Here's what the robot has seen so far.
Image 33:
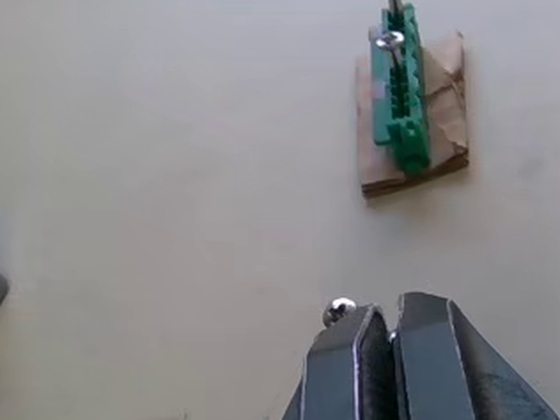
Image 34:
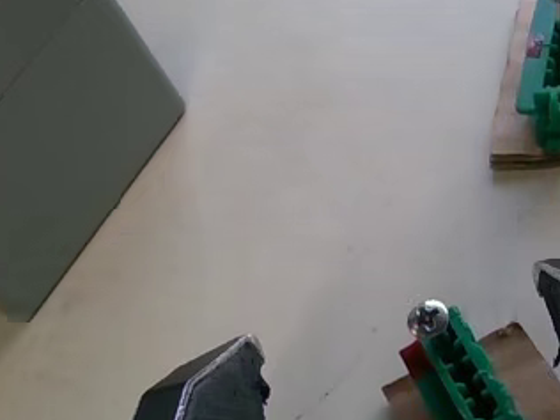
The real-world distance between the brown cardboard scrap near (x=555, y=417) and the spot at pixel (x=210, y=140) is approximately 0.114m.
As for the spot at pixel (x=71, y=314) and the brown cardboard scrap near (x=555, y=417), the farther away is the spot at pixel (x=71, y=314).
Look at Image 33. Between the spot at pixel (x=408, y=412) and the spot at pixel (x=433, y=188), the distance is 0.098m.
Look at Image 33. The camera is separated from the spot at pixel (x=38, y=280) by 0.199m.
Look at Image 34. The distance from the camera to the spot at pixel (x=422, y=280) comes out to 0.141m.
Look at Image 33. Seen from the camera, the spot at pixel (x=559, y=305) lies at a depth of 0.132m.
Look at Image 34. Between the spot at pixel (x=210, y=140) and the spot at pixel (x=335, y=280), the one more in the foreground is the spot at pixel (x=335, y=280).
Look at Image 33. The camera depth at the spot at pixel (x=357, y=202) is 0.166m.
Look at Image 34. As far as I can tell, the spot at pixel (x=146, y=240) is 0.180m from the camera.
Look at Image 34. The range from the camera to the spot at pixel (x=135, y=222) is 0.185m.
